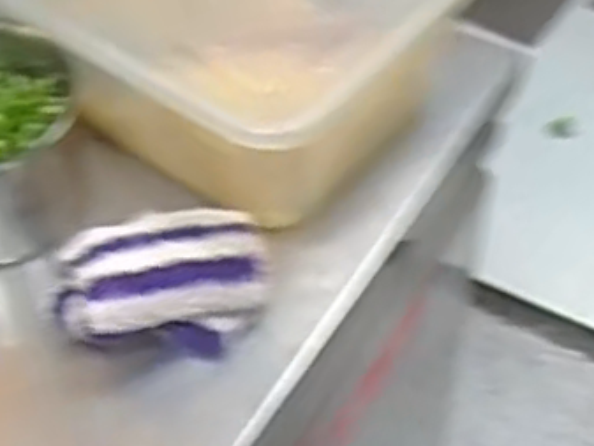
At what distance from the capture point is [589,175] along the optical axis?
1.87 meters

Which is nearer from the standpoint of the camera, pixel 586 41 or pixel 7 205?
pixel 7 205

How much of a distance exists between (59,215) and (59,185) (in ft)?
0.07

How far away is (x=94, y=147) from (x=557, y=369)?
1.03m

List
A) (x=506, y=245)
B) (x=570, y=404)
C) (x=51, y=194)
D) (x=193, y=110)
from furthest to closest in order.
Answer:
(x=506, y=245) > (x=570, y=404) > (x=51, y=194) > (x=193, y=110)

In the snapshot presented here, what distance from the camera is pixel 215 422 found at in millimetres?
614

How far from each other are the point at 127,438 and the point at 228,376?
6.9 centimetres

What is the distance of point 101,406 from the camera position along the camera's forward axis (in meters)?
0.63

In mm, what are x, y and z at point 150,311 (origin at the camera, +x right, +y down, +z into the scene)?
(-82, 49, 594)

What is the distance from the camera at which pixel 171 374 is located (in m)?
0.64

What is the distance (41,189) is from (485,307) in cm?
101.2

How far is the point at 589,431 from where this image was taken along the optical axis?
1.52 metres

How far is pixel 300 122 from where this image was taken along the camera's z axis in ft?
1.99

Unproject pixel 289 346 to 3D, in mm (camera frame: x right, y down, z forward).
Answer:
(-4, 74, 637)

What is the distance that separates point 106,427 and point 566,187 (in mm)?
1388

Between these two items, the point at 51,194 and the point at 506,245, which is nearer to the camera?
the point at 51,194

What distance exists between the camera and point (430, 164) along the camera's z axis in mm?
712

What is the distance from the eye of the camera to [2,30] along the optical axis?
25.34 inches

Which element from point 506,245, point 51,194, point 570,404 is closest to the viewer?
point 51,194

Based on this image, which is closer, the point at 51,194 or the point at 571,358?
the point at 51,194

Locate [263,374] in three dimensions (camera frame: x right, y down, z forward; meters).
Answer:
(-0.020, 0.090, 0.632)

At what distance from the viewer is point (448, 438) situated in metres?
1.47

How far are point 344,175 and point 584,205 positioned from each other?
4.126 feet
